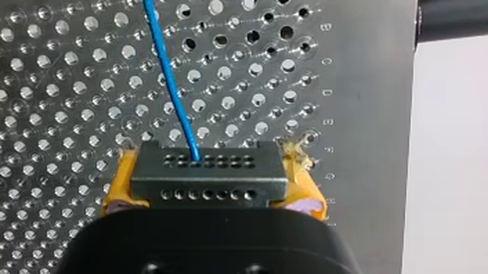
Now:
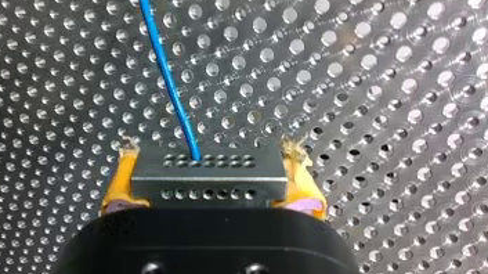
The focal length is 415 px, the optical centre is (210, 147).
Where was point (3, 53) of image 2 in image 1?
out of view
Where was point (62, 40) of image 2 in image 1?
out of view
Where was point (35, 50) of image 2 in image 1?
out of view
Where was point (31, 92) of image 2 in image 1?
out of view
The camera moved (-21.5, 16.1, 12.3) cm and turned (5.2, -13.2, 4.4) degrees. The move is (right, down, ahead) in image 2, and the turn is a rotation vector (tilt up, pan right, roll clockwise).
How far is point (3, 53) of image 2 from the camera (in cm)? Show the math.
In image 1: out of view, so can't triangulate
Depth ~ 34.9 cm
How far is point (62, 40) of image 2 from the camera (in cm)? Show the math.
In image 1: out of view, so can't triangulate
Depth ~ 32.8 cm
